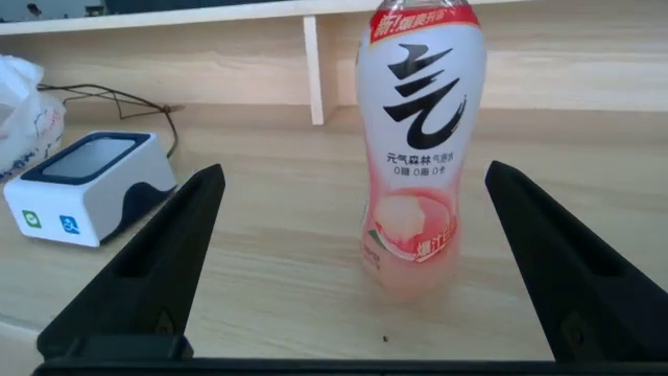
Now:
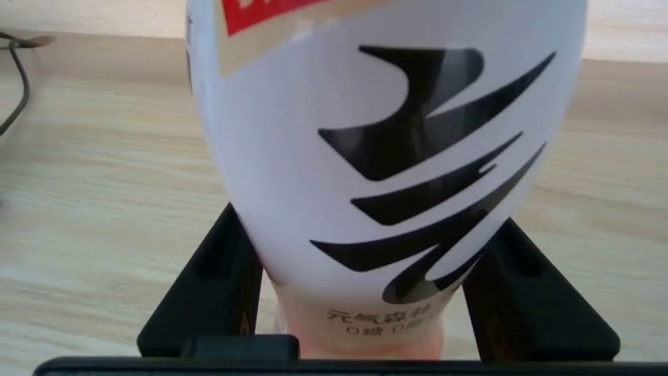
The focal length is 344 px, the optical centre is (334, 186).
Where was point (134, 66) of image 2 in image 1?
[246, 119]
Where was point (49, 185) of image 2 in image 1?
hidden
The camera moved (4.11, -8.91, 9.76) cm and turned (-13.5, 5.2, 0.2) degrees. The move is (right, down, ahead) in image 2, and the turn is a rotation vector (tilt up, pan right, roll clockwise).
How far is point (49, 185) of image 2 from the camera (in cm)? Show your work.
Match in image 1: hidden, so can't triangulate
Depth by eye ≈ 25.9 cm
